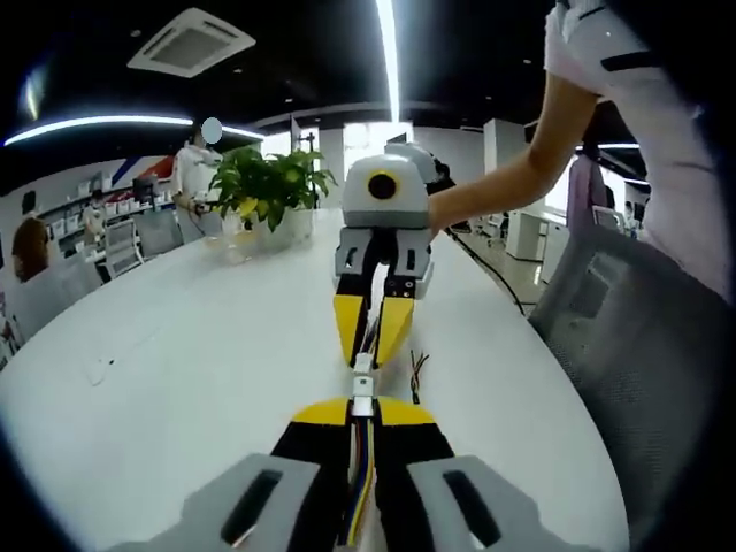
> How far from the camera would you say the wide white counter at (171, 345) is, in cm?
I'd estimate 25.3 cm.
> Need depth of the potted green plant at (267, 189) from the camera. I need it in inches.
Looks like 22.8 in.
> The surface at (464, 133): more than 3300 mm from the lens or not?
Yep
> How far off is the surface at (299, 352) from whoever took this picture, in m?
About 0.263 m.
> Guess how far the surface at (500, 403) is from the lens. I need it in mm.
180 mm.
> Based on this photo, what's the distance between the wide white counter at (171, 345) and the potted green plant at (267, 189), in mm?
Approximately 474 mm.
